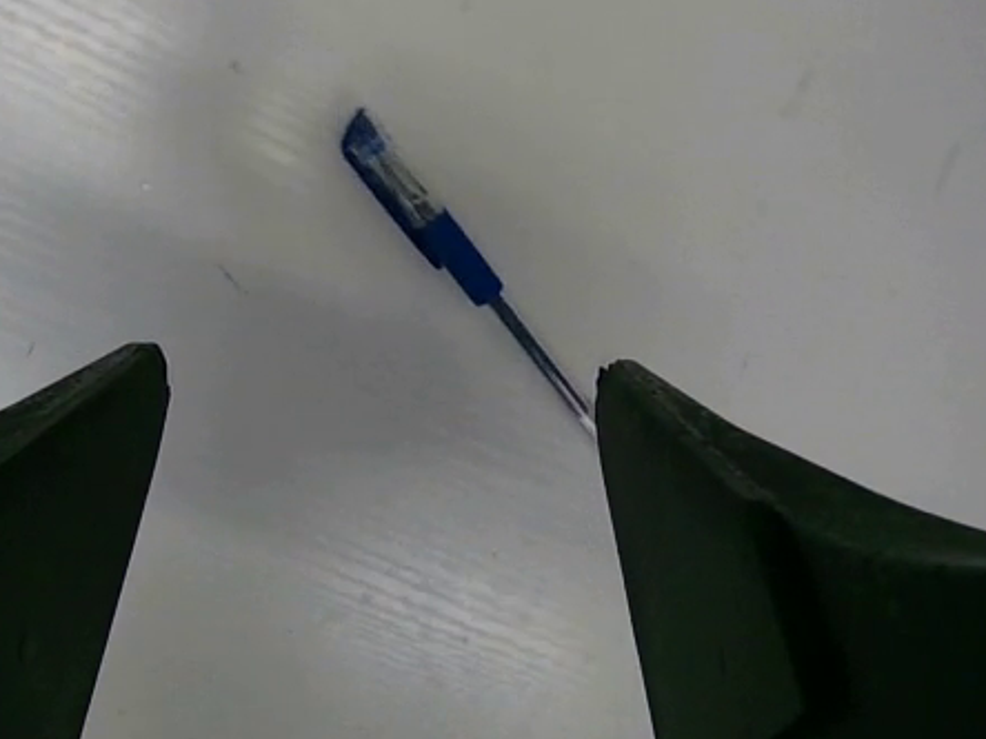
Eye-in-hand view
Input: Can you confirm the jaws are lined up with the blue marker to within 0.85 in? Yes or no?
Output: No
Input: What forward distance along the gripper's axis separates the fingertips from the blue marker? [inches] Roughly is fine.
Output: 4
